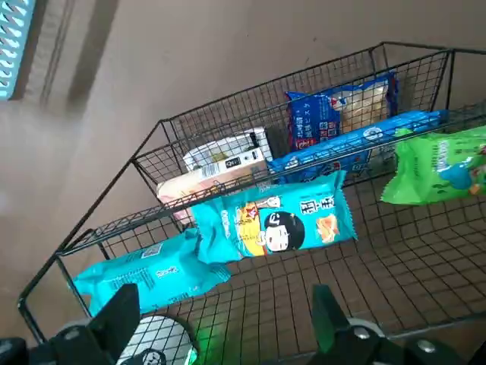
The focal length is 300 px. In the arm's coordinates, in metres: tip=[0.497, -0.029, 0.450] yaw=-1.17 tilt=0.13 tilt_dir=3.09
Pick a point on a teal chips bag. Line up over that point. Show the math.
Teal chips bag: at (274, 220)
Where the gripper would land: (237, 237)
Error right in the image ≈ 0.027 m
Error up in the image ≈ 0.012 m
Image right, in the arm's axes = (cos(yaw), sin(yaw)) = (cos(-1.17), sin(-1.17)) = (0.390, -0.921)
Image up, in the arm's axes = (-sin(yaw), cos(yaw)) = (0.921, 0.390)
Move = error right · image right + error up · image up = 0.027 · (0.390, -0.921) + 0.012 · (0.921, 0.390) = (0.022, -0.020) m
Goal = tip + move = (0.497, -0.029) + (0.022, -0.020) = (0.519, -0.049) m
Distance to move = √(0.022² + (-0.020)²) = 0.030 m
Lined up before moving (within 0.02 m)? 0.030 ≥ 0.02, so no
